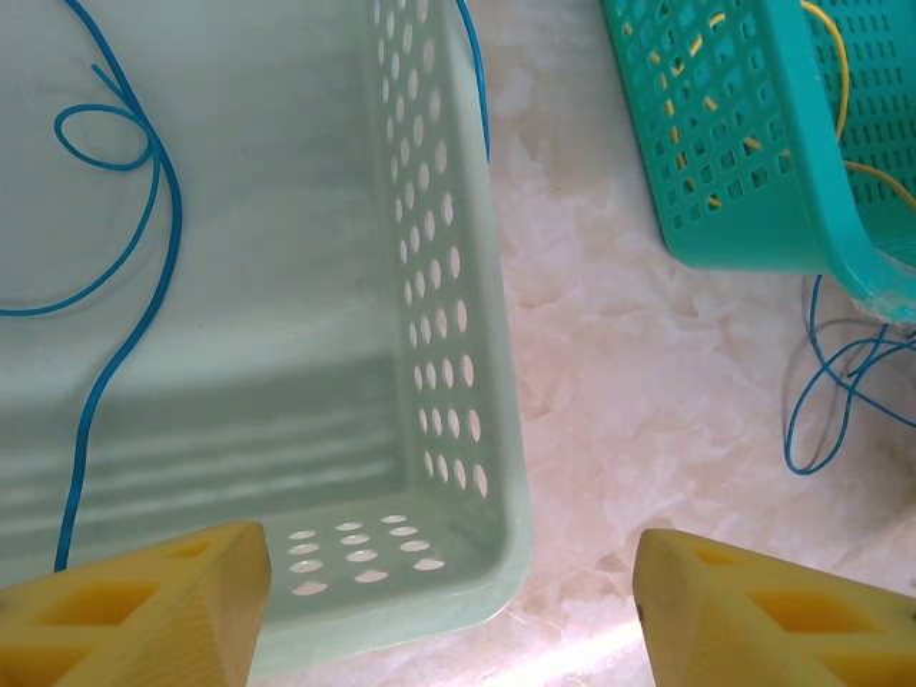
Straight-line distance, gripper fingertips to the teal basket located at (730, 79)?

Around 17.4 centimeters, I'd say.

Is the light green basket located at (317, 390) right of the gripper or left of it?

Pretty sure it's left.

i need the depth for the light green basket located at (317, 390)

The light green basket located at (317, 390) sits about 20.3 centimeters away.

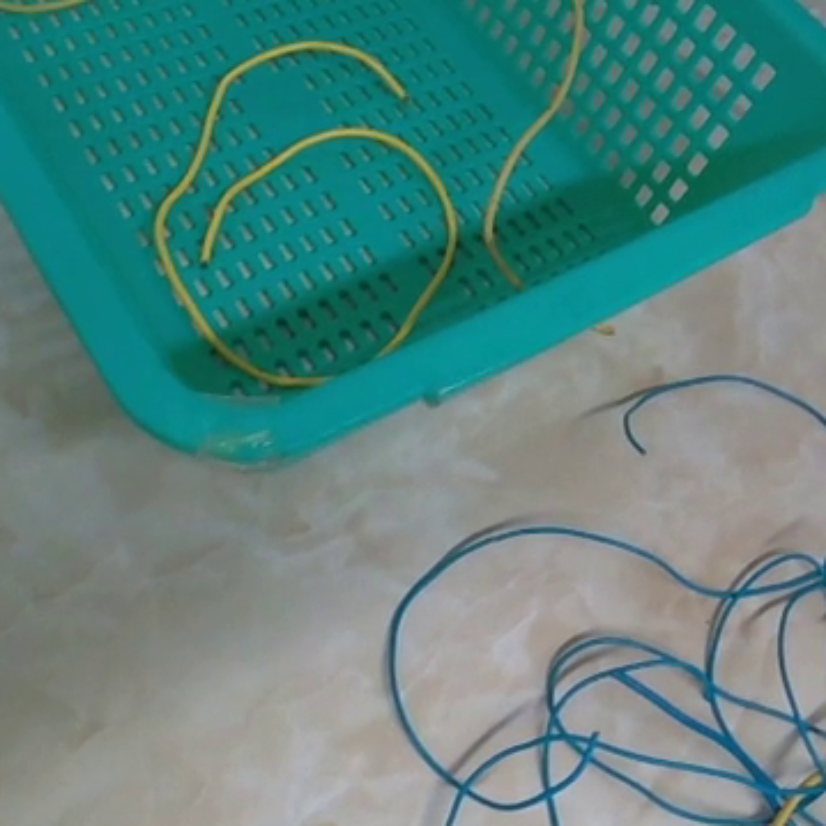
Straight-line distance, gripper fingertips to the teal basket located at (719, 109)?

Around 30.1 centimeters, I'd say.

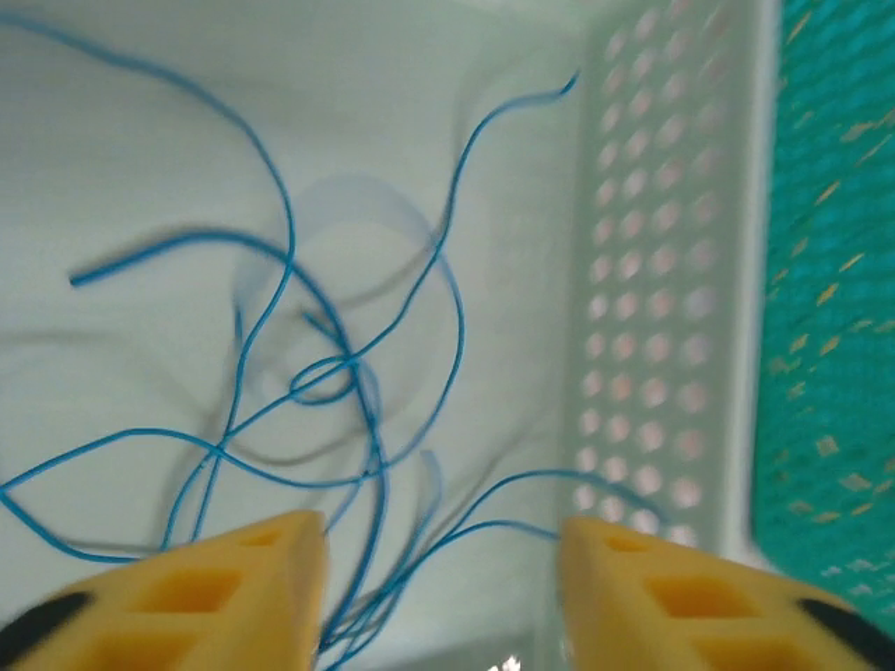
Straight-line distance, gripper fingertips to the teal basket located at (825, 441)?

Around 21.0 centimeters, I'd say.

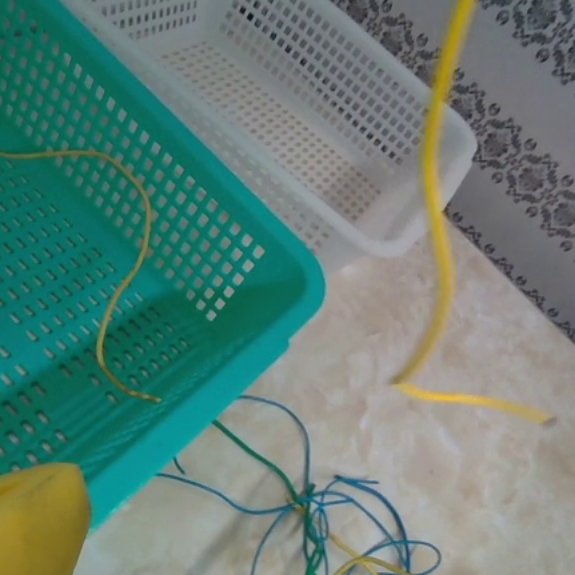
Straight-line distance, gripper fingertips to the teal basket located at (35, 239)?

Around 34.3 centimeters, I'd say.

